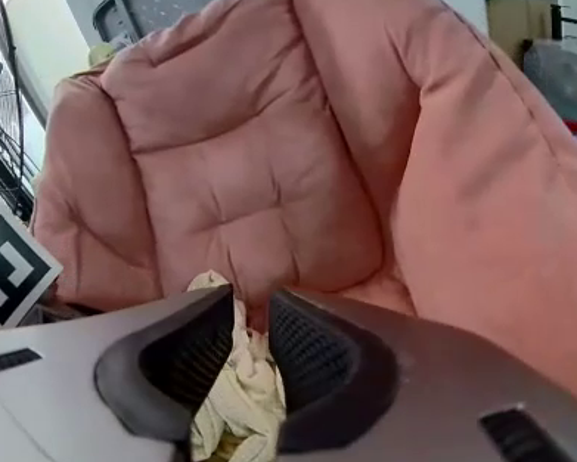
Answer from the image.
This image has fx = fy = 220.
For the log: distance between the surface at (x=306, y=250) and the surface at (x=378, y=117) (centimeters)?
They're about 20.0 centimeters apart.
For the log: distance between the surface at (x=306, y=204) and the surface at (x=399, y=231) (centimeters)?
They're about 12.7 centimeters apart.
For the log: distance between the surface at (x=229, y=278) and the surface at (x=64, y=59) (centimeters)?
They're about 166.2 centimeters apart.
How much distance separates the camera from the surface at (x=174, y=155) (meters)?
Roughly 0.324 meters from the viewpoint.
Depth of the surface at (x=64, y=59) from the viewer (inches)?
25.8 inches, roughly.
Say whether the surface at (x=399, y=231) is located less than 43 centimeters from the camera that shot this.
Yes
